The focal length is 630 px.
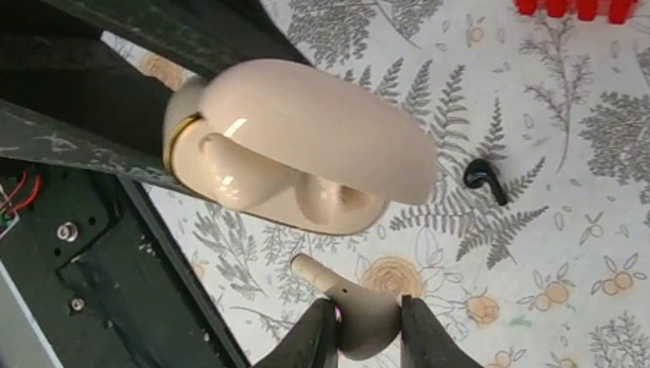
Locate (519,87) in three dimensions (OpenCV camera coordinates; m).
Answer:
(0.112, -0.055, 0.355)

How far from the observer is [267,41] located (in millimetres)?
150

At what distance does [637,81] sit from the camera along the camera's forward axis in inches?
13.06

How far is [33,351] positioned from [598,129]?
1.430 ft

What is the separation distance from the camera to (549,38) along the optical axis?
13.75 inches

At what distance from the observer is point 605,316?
1.105 ft

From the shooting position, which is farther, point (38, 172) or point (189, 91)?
point (38, 172)

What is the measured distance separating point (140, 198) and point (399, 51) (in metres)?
0.21

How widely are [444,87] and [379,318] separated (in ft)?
0.84

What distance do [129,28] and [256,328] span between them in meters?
0.32

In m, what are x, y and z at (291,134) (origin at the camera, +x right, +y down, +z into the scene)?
(-0.006, -0.009, 0.117)

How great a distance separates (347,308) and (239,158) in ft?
0.13

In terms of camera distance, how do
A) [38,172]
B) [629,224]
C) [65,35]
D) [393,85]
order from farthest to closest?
[38,172]
[393,85]
[629,224]
[65,35]

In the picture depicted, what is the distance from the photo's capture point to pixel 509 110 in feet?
1.17

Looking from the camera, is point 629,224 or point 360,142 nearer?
point 360,142

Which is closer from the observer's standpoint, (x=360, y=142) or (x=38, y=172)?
(x=360, y=142)

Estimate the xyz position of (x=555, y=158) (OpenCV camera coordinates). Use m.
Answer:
(0.131, -0.015, 0.348)

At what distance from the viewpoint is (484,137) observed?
1.189ft

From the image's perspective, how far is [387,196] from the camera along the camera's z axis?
4.95 inches

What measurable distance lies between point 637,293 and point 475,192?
106mm

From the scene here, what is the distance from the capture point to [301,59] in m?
0.15

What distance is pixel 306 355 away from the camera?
102mm

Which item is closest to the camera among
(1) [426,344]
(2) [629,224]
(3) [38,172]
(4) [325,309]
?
(1) [426,344]
